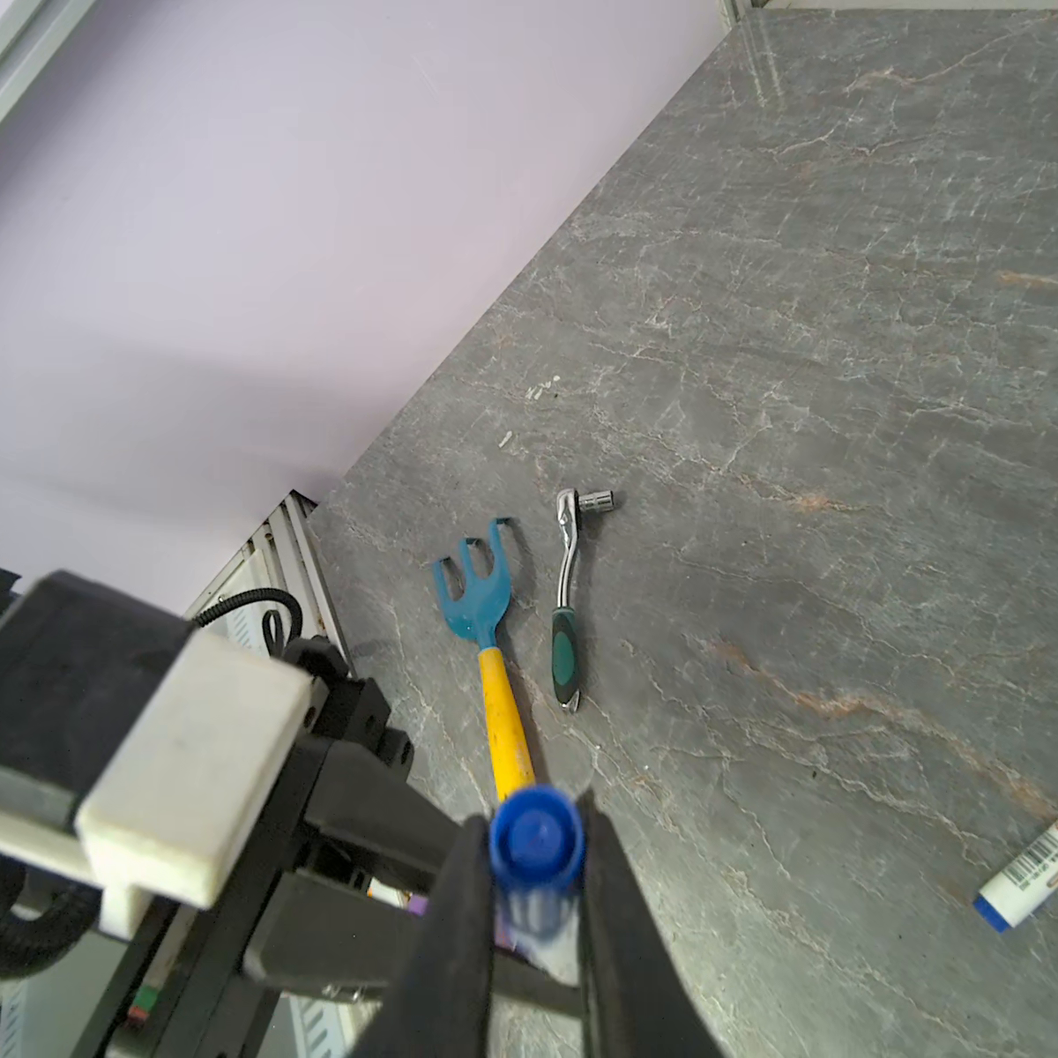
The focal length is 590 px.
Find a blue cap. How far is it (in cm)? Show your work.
Pixel: (532, 835)
Edges: (489, 840), (584, 836)
Apparent size = √((584 − 489)² + (840 − 836)²) = 95 px
Physical size ≈ 1.3 cm
Distance = focal length × physical size / apparent size = 590 × 1.3 / 95 = 8.1 cm
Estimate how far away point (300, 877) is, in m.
0.141
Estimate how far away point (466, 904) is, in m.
0.071
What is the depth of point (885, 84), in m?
0.468
